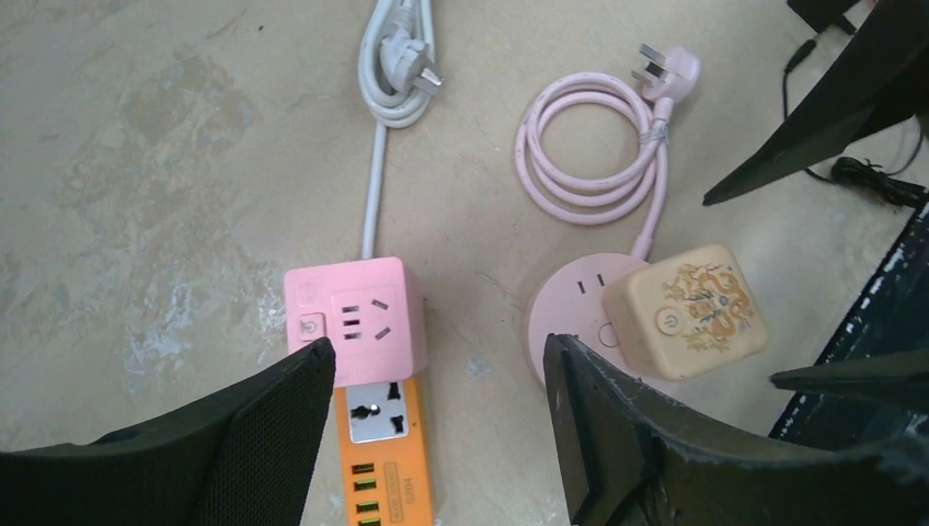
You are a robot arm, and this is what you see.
How far left or right of the fingertips is the cream cube socket located at (681, 307)? Report lengths in meters. -> 0.109 m right
How far in front of the tool tip does the orange power strip sit along the gripper's axis, ignoring sideways offset? Report lengths in meters. -> Approximately 0.014 m
Where does the orange power strip sit laterally compared with the fingertips? Report lengths in meters. -> 0.042 m left
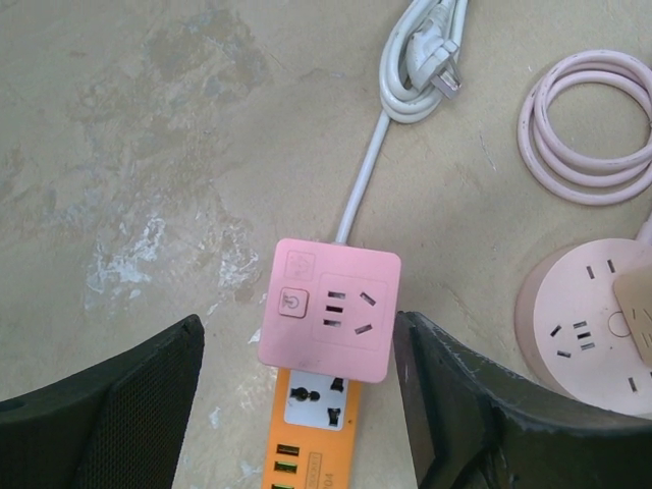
How far left or right of the fingertips is the square pink socket? Report lengths in meters. -> 0.011 m right
How far in front of the tool tip does the square pink socket sit along the gripper's axis, ignoring sideways offset? Report lengths in meters. -> Approximately 0.041 m
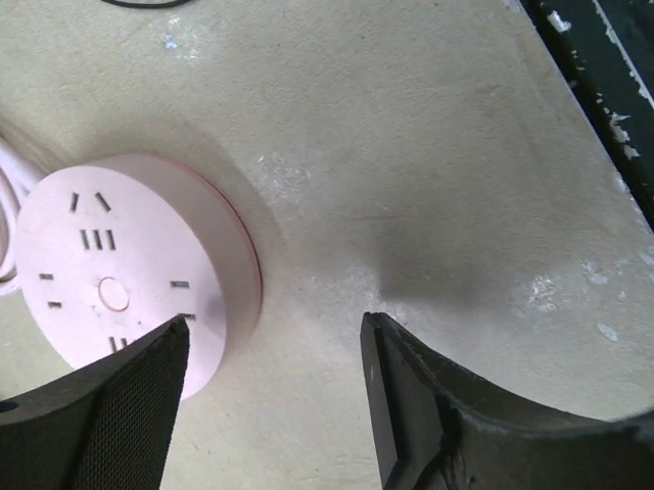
How far left or right of the fingertips is the white plug? Report lengths in meters. -> 0.052 m left
How far in front of the tool tip does the white plug sit along the gripper's axis, ignoring sideways offset? Report lengths in meters. -> Approximately 0.023 m
